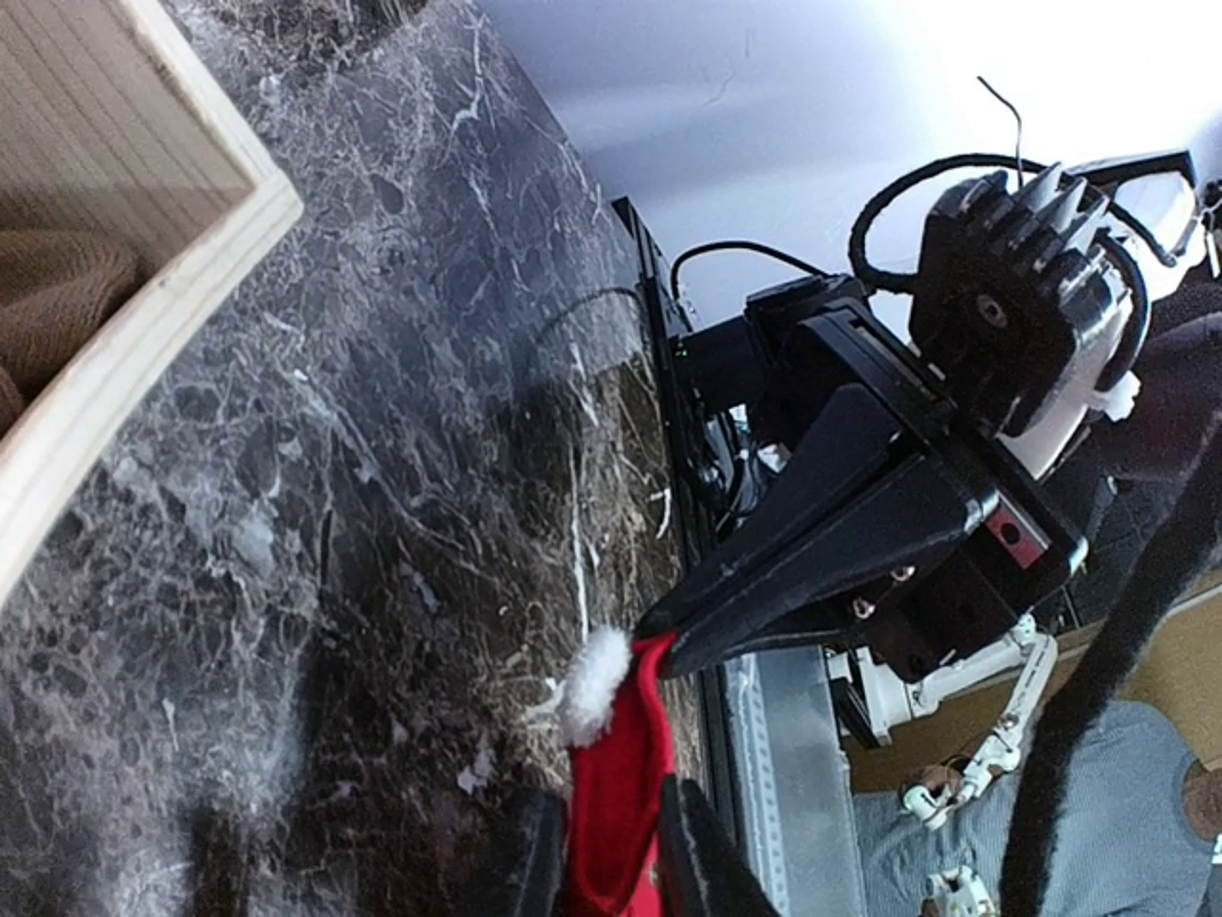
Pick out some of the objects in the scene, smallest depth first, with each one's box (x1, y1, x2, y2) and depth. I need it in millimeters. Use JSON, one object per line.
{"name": "brown cloth", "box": [0, 231, 139, 436], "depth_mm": 54}
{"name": "wooden box", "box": [0, 0, 302, 602], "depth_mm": 58}

